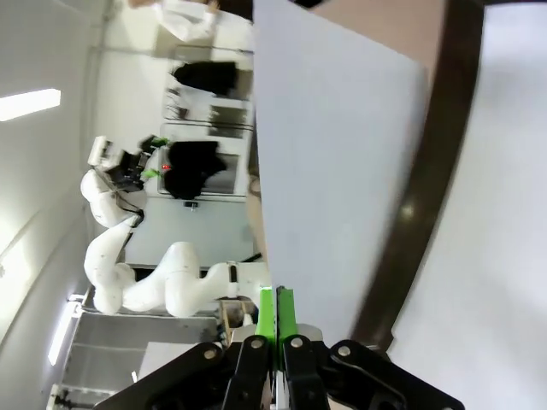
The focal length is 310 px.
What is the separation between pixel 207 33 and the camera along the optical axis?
1.861 metres

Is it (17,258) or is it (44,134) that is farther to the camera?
(44,134)

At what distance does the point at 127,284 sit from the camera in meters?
1.027

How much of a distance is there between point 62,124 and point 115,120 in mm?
1023

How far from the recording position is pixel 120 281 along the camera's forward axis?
1.012 m

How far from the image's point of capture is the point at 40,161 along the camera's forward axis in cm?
253.8

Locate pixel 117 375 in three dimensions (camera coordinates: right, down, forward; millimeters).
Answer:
(-1902, 1923, 3007)

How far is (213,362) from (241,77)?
435.2cm

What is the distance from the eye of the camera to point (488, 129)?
0.580ft

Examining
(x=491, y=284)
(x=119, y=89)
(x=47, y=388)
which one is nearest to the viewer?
(x=491, y=284)

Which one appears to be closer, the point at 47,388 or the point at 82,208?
the point at 47,388

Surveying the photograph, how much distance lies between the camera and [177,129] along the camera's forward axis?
4.144 metres

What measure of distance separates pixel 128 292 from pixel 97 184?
1.534ft

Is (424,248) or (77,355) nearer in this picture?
(424,248)

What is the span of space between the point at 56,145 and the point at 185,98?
6.108 ft

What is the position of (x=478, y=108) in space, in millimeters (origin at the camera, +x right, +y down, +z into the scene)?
(150, -79, 185)

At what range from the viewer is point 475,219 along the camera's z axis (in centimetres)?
19.0

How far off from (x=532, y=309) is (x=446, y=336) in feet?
0.268

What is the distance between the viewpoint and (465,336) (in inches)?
7.30

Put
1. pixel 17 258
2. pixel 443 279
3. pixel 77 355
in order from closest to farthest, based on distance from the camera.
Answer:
pixel 443 279 < pixel 17 258 < pixel 77 355

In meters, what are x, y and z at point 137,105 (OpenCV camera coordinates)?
(-1.978, -1.561, 3.899)

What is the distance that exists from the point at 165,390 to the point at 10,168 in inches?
118.16

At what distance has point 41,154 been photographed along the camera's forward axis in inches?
100.24
